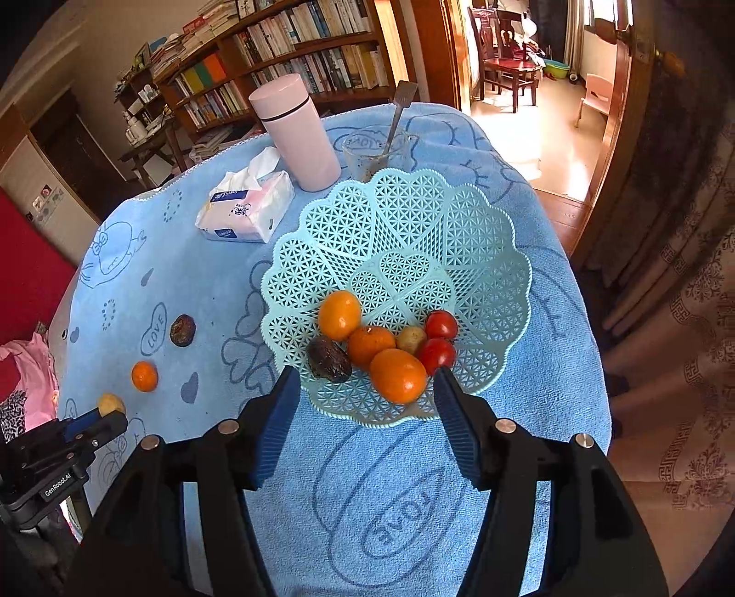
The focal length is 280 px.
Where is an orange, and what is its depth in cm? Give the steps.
Pixel: (396, 372)
Opposite edges: (373, 357), (420, 393)
Size in the image = sqrt((420 - 373)**2 + (393 - 357)**2) = 59 px
True size ~ 4.0 cm
Depth = focal length * true size / size in the image = 280 * 4.0 / 59 = 19.0 cm
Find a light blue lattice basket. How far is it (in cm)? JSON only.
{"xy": [414, 245], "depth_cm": 26.9}
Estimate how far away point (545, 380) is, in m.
0.171
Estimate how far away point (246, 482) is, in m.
0.061
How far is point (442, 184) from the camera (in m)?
0.232
